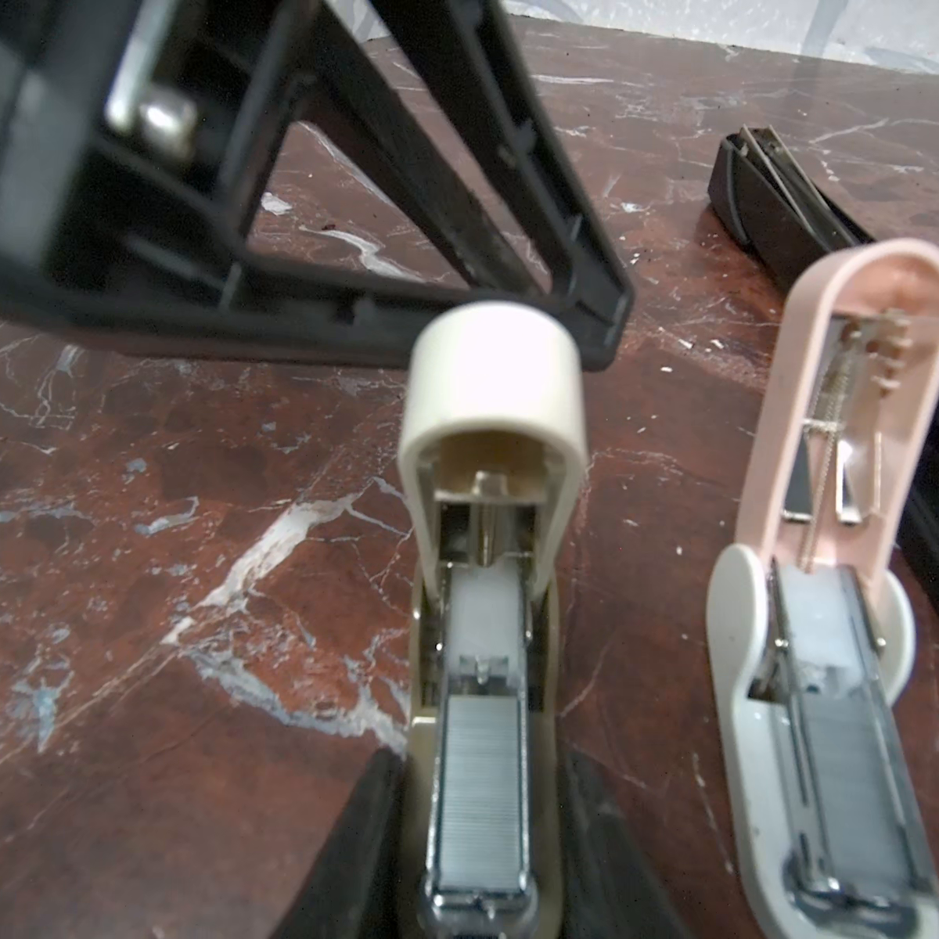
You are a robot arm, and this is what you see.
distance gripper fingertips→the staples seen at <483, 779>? 27 mm in a straight line.
